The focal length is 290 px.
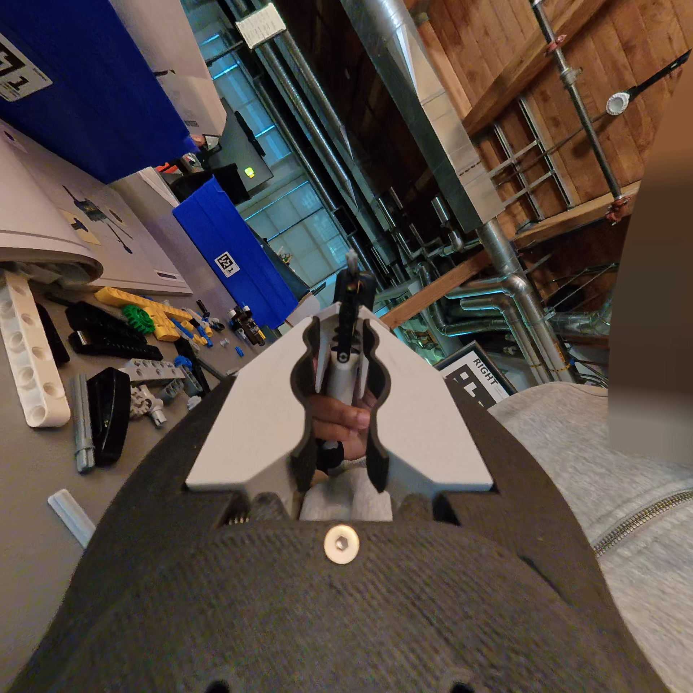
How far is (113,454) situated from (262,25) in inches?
129.43

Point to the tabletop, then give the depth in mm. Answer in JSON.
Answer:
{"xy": [34, 498], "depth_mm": 85}

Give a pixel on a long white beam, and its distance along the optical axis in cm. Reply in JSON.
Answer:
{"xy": [26, 356], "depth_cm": 10.1}

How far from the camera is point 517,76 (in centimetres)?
212.7

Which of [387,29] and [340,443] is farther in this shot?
[387,29]

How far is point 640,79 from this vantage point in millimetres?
1869

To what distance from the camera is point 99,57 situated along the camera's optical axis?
0.615ft

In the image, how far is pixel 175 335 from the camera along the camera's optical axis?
0.217m

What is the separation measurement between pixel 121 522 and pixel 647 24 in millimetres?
3135

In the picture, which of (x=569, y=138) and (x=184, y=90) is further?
(x=569, y=138)

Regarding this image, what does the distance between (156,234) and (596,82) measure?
10.288 ft

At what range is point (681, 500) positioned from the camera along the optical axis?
0.186 meters

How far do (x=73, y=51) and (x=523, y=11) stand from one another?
11.344 feet

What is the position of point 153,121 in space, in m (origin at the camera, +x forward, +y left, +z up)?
(0.251, 0.166, 0.194)

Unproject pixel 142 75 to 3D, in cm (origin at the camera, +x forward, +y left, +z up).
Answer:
(21.0, 14.7, 19.6)

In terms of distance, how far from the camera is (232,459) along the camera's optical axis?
0.068m

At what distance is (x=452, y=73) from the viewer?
295.1cm

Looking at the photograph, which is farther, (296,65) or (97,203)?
(296,65)

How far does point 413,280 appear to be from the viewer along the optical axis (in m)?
4.831
